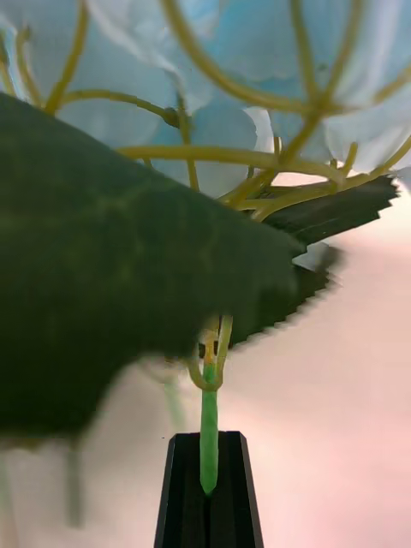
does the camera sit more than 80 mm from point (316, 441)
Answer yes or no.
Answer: yes
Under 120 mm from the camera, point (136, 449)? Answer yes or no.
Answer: no
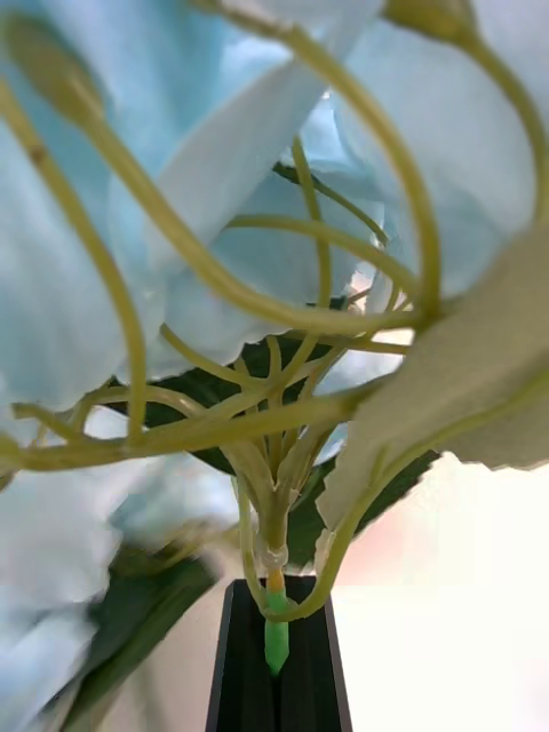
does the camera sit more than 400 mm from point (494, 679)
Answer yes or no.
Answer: no
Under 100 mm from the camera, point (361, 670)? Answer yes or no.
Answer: no
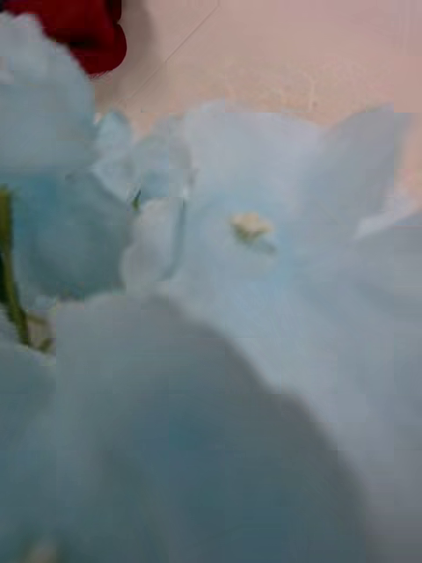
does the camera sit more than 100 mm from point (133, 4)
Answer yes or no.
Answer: yes
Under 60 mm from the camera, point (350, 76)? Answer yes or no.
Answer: no
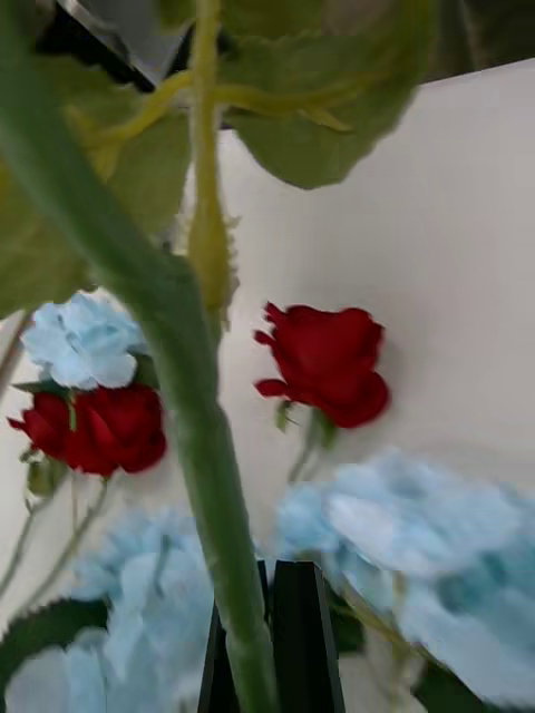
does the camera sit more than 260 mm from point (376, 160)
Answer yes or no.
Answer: yes
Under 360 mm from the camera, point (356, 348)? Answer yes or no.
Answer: yes
